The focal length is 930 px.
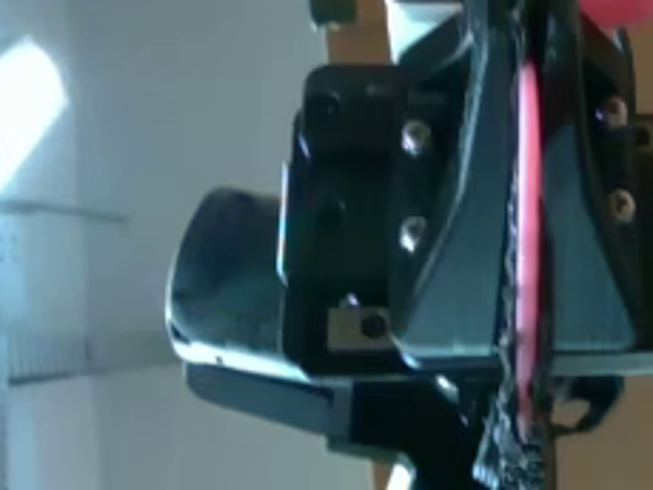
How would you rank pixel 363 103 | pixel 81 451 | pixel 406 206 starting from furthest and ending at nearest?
pixel 81 451 → pixel 363 103 → pixel 406 206

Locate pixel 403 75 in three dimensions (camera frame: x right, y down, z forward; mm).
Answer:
(17, -37, 201)

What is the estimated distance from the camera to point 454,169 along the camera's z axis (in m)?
0.165

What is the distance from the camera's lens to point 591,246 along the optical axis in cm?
15.3

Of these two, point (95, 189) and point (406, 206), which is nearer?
point (406, 206)

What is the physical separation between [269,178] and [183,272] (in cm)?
226.5

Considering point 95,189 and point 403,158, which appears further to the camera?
point 95,189

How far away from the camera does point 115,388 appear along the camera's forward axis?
271.7cm

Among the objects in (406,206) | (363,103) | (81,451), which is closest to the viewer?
(406,206)

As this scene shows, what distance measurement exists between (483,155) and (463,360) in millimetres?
53

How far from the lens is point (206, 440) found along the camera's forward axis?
260.3cm

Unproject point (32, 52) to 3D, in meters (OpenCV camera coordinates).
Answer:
(-0.626, -0.426, 2.214)

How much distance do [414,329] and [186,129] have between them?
99.84 inches

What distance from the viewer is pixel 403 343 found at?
0.179m

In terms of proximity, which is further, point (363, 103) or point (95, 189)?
point (95, 189)

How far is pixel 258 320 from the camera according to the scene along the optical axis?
0.913ft

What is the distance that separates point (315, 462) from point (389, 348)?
7.609ft

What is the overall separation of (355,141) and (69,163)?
103.65 inches

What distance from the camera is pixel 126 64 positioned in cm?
273.5

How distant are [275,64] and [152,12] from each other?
399mm

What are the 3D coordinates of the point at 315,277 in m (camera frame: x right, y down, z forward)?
(-0.002, 0.007, 0.214)

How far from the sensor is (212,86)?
8.645ft

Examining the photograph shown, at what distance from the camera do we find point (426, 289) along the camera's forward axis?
16.9 cm
